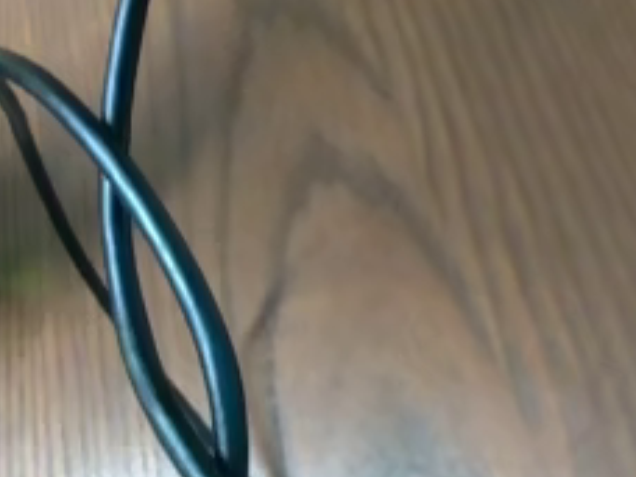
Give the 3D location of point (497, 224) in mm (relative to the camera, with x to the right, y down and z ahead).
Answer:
(58, -5, 307)

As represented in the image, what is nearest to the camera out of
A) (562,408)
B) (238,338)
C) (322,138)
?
(562,408)

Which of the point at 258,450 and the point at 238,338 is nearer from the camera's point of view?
the point at 258,450

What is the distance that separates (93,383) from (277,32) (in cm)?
16.1

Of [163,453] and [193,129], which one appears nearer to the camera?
[163,453]

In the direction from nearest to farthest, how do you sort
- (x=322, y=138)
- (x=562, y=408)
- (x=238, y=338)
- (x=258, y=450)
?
(x=562, y=408) < (x=258, y=450) < (x=238, y=338) < (x=322, y=138)

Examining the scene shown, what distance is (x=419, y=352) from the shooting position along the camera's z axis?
29.5 centimetres

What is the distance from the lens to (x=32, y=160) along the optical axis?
388mm

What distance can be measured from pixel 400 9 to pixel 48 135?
161 millimetres

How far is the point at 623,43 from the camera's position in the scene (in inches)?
12.70

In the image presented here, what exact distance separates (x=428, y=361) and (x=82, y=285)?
0.14 m

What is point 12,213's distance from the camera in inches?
14.87

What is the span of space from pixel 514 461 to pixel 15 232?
221 mm

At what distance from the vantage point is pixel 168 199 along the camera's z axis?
1.165 feet

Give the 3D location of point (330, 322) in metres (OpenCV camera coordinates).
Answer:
(0.003, 0.028, 0.310)

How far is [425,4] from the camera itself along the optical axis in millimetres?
357

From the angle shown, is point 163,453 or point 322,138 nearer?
point 163,453

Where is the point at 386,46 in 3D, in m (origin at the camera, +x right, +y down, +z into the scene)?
(0.025, -0.074, 0.354)

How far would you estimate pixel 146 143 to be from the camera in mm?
372

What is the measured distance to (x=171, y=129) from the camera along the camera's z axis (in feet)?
1.21

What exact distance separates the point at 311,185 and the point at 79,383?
0.11 m

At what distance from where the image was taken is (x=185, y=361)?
319 millimetres
